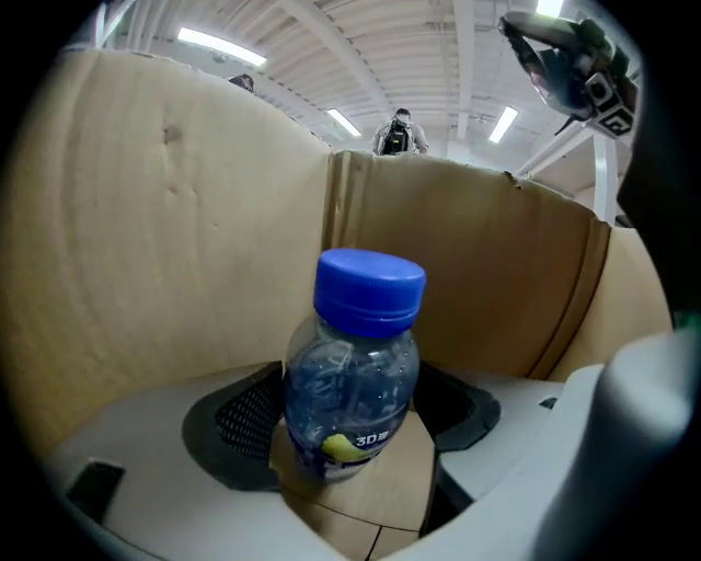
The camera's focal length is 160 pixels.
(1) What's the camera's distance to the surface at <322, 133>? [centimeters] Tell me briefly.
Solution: Along the camera's viewing axis, the surface at <322, 133> is 369.3 cm out.
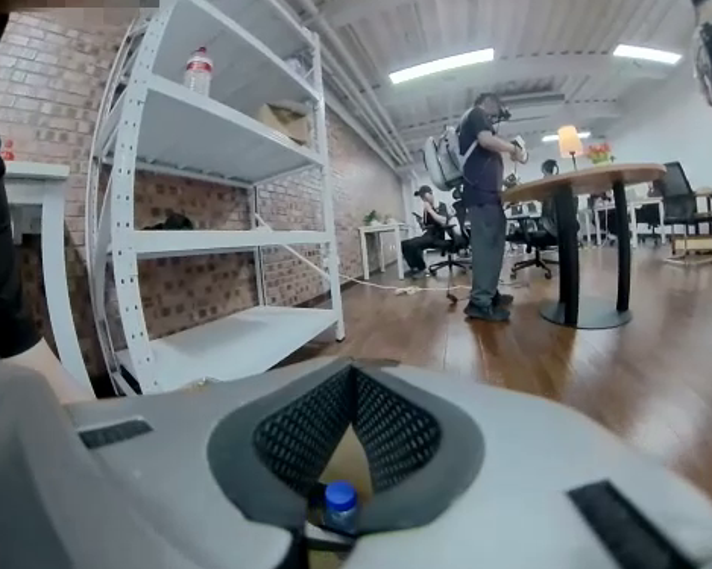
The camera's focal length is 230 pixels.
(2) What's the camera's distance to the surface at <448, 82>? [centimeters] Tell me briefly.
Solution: Along the camera's viewing axis, the surface at <448, 82> is 252.0 cm out.
